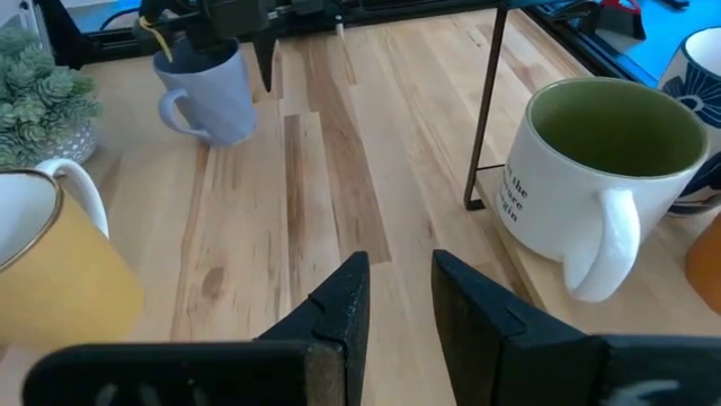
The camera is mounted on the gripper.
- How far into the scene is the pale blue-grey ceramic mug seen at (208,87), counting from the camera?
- Around 36 centimeters.
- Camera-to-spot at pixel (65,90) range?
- About 35 centimeters from the camera.
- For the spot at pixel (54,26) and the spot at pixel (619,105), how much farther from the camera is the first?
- 29 centimeters.
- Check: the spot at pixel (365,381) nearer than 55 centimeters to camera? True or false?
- True.
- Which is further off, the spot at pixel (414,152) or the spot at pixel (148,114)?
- My answer is the spot at pixel (148,114).
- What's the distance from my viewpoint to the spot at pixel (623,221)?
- 18 centimeters.
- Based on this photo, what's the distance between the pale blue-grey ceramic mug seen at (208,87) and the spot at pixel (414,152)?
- The distance is about 22 centimeters.
